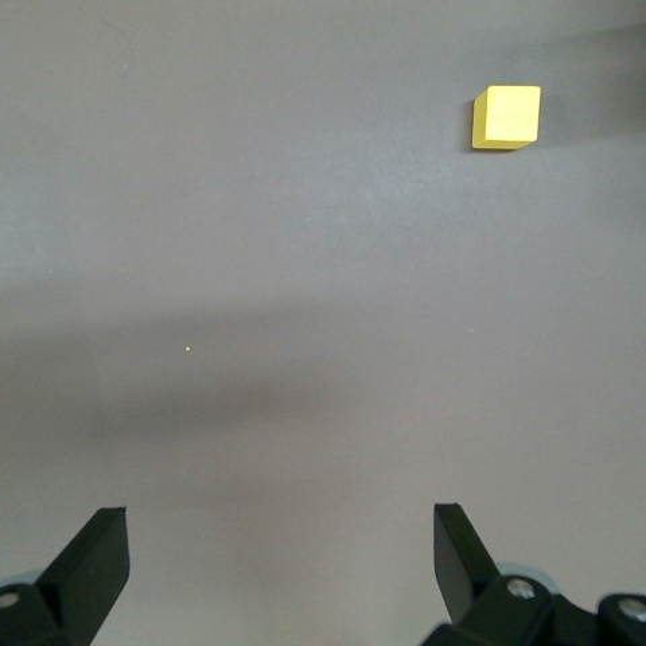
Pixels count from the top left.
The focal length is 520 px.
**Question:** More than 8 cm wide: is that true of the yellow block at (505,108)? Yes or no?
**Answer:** No.

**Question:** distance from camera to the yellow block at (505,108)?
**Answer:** About 48.6 cm from the camera.

